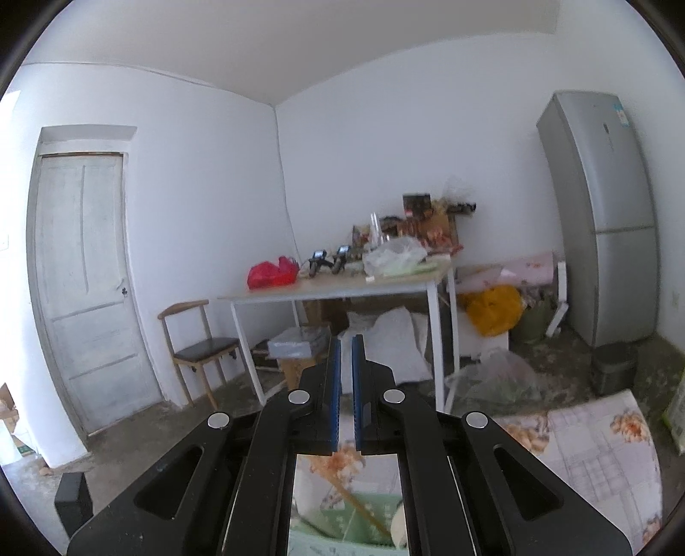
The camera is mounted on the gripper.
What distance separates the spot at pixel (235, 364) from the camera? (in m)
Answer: 2.032 m.
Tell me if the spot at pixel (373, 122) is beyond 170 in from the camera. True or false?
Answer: False.
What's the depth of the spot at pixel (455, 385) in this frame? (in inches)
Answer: 48.3 in.
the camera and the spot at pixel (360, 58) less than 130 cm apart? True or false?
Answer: False.
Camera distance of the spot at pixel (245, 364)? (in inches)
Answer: 65.7 in.
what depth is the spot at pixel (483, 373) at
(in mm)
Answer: 1170 mm.
